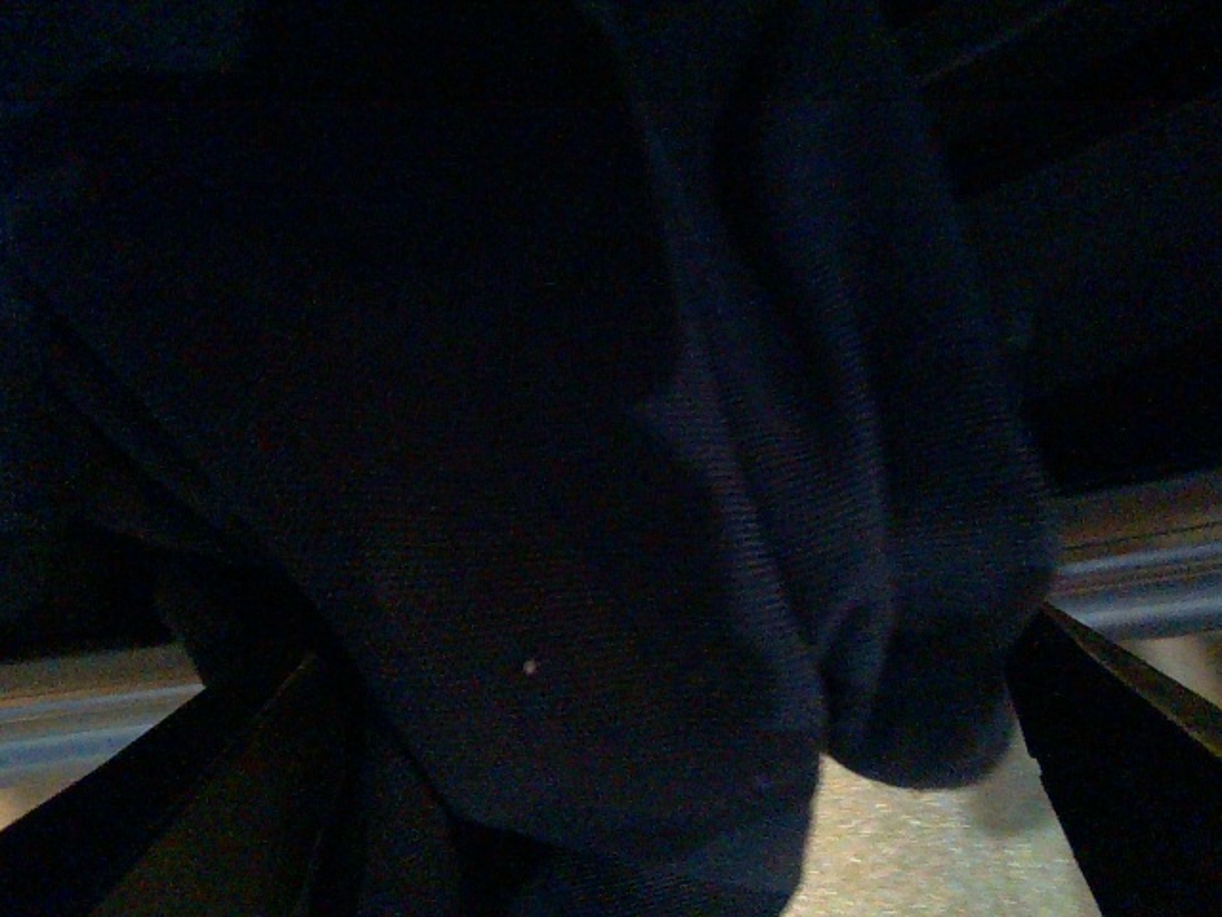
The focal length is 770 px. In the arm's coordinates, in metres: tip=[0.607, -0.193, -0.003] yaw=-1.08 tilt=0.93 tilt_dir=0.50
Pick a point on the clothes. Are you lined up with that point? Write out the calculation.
Clothes: at (631, 497)
Spot straight below the gripper: (687, 607)
Offset right in the picture ~ -0.009 m
Offset up in the picture ~ 0.006 m
Picture right, in the arm's axes = (cos(yaw), sin(yaw)) = (cos(-1.08), sin(-1.08)) = (0.471, -0.882)
Picture up, in the arm's axes = (-sin(yaw), cos(yaw)) = (0.882, 0.471)
Move = offset right * picture right + offset up * picture up = -0.009 * (0.471, -0.882) + 0.006 * (0.882, 0.471) = (0.001, 0.011) m
Goal = tip + move = (0.607, -0.193) + (0.001, 0.011) = (0.608, -0.182) m
Length of the move = sqrt(0.001**2 + 0.011**2) = 0.011 m
Lined up (within 0.02 m)? 0.011 < 0.02, so yes
